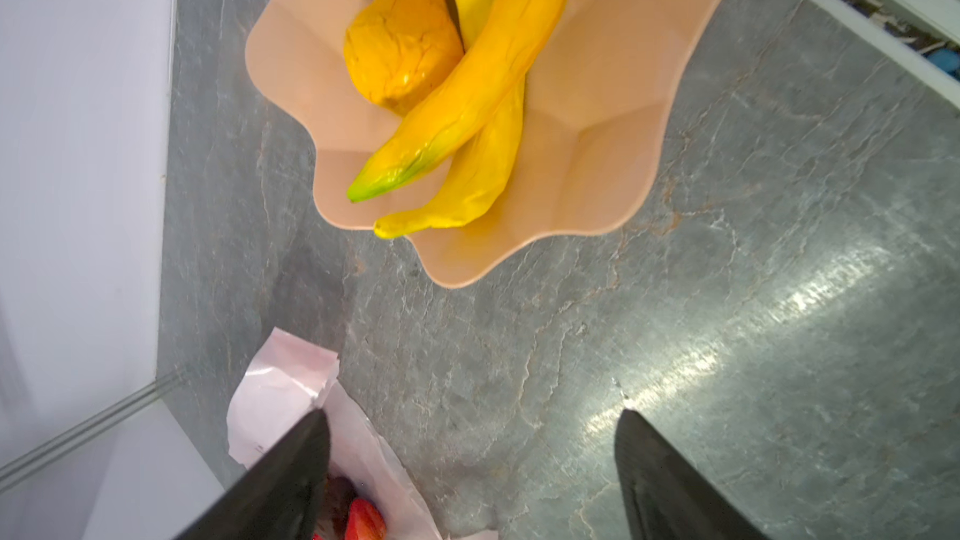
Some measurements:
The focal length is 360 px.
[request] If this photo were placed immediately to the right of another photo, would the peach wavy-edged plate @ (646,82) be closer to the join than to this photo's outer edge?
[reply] No
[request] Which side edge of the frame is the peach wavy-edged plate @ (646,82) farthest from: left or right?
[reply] Left
